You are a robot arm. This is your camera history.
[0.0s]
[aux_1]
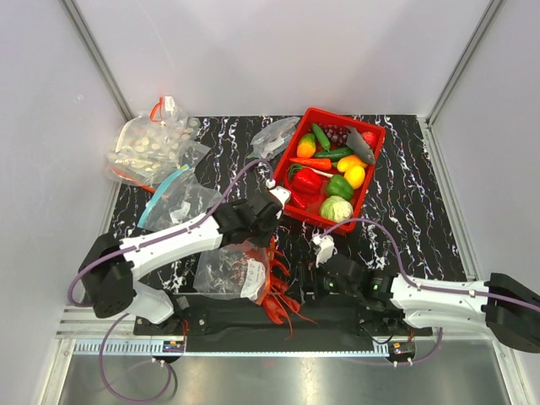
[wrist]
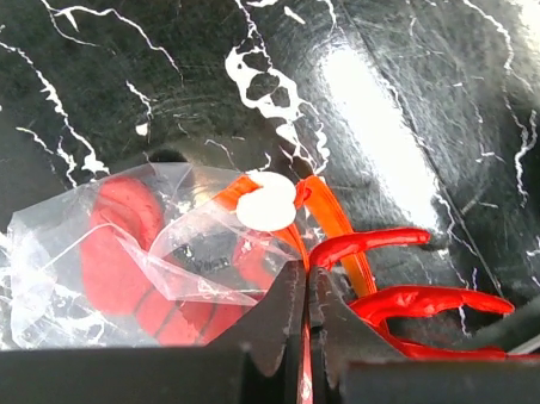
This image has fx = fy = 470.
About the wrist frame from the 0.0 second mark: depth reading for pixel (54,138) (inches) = 9.4
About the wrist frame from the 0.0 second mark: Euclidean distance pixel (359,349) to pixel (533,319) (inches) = 8.8
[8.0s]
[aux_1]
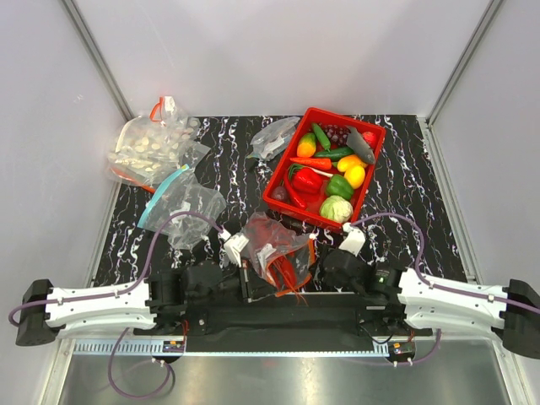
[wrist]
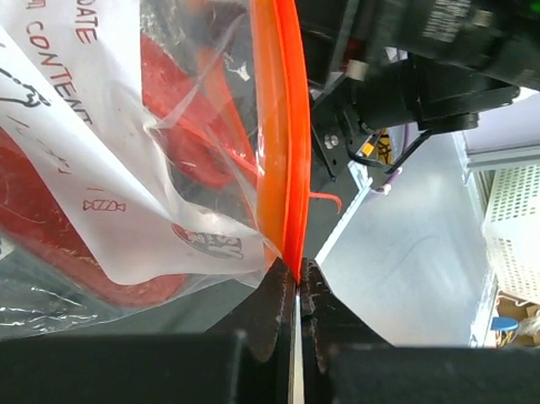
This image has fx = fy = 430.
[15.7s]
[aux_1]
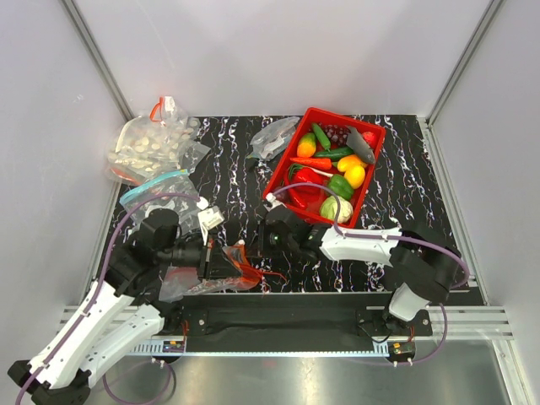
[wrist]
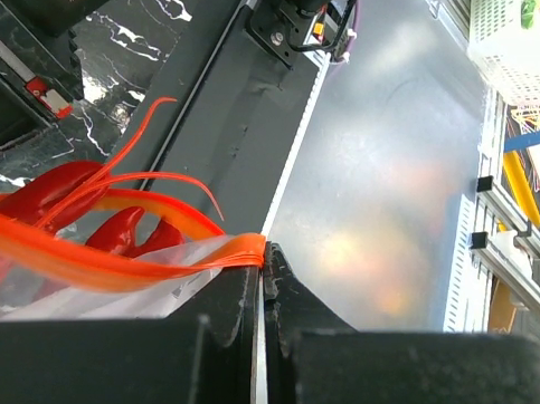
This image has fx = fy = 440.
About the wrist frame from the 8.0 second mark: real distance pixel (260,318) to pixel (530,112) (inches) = 28.2
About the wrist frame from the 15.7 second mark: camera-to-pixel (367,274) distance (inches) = 20.9
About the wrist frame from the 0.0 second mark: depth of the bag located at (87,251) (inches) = 9.0
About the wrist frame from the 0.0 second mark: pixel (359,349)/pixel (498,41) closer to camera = pixel (359,349)
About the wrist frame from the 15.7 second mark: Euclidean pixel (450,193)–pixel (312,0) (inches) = 15.1
